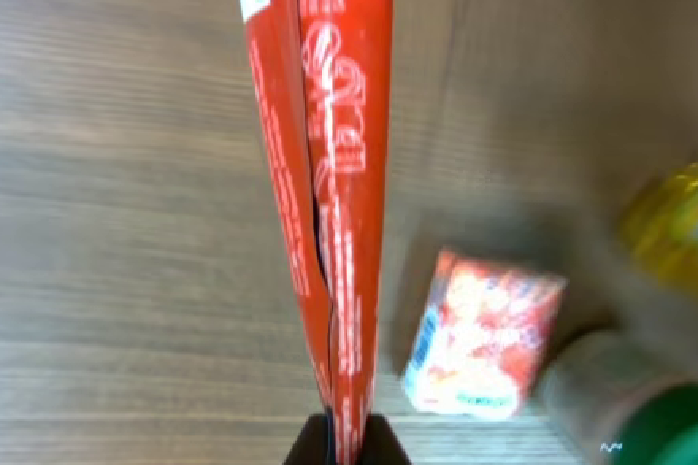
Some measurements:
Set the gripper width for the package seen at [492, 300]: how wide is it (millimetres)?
approx. 58 mm

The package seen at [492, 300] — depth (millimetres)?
approx. 233 mm

